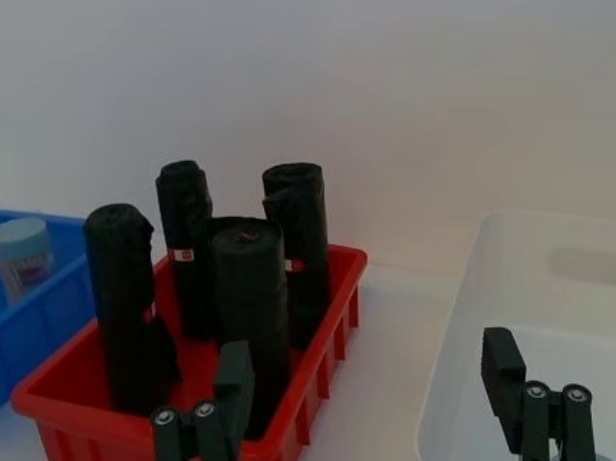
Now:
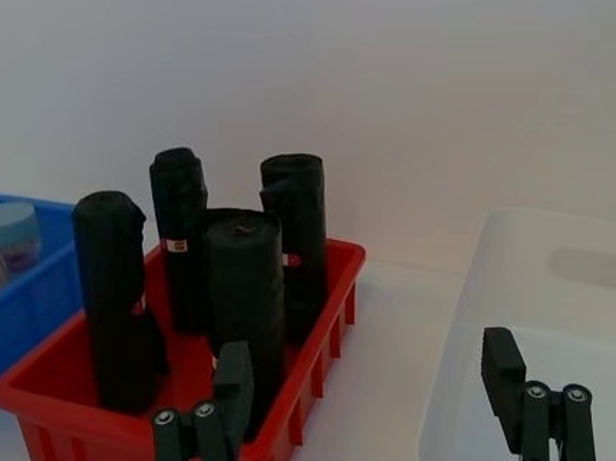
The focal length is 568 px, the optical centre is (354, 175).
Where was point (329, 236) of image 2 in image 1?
[331, 242]
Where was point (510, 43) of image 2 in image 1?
[502, 50]
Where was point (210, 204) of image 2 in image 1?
[215, 214]
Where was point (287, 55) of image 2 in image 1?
[287, 67]
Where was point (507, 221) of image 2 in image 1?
[503, 223]
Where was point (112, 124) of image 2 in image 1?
[119, 138]
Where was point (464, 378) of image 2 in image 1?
[465, 376]
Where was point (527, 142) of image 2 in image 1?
[522, 146]
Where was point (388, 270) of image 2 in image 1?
[390, 274]
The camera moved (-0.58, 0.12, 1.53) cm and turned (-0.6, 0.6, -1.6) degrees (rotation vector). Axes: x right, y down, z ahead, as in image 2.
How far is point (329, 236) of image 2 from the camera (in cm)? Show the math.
Same point in image 1: (331, 242)
Lens distortion: small
With the camera's turn undone = (331, 242) rotated by (0.6, -0.6, 1.6) degrees = (323, 235)
Parallax in x = 323 − 329 = -6 px, too small to triangulate
Depth ≈ 61.8 cm
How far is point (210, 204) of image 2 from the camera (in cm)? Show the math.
Same point in image 1: (215, 214)
Lens distortion: small
With the camera's turn undone = (215, 214) rotated by (0.6, -0.6, 1.6) degrees = (208, 204)
Parallax in x = 208 − 210 = -2 px, too small to triangulate
Depth ≈ 64.9 cm
